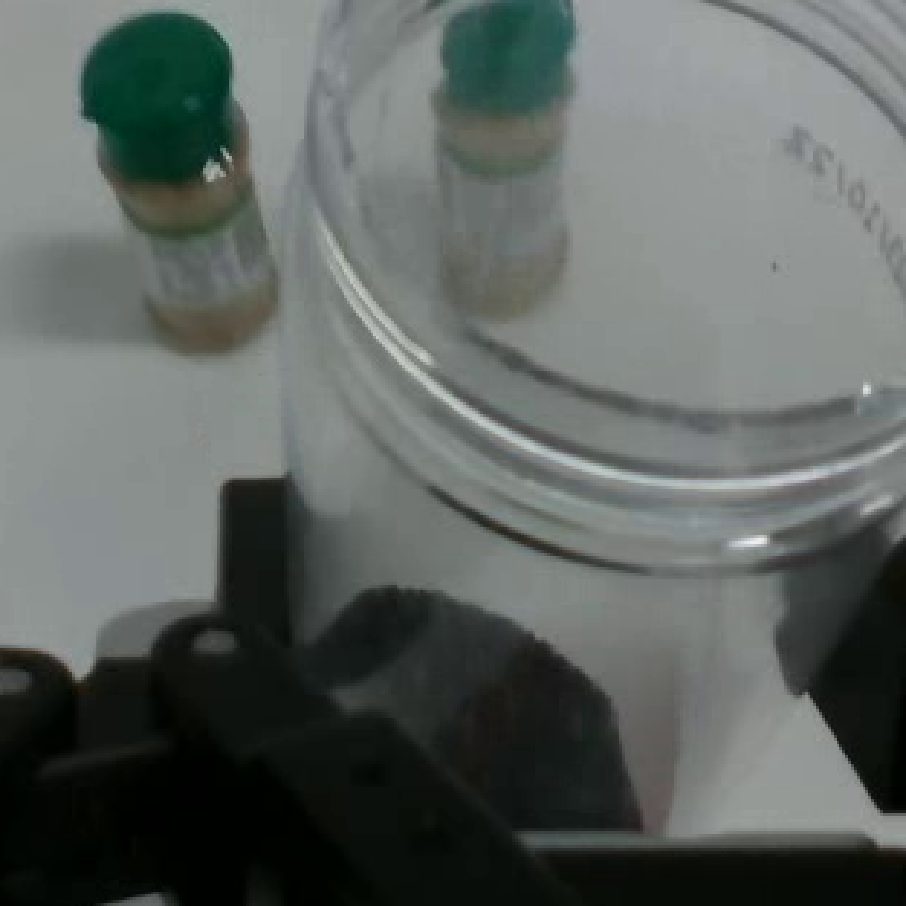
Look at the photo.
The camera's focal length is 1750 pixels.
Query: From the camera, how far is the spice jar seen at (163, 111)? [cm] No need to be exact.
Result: Seen from the camera, the spice jar seen at (163, 111) lies at a depth of 40 centimeters.
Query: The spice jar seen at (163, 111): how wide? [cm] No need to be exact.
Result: The estimated width of the spice jar seen at (163, 111) is 3 centimeters.
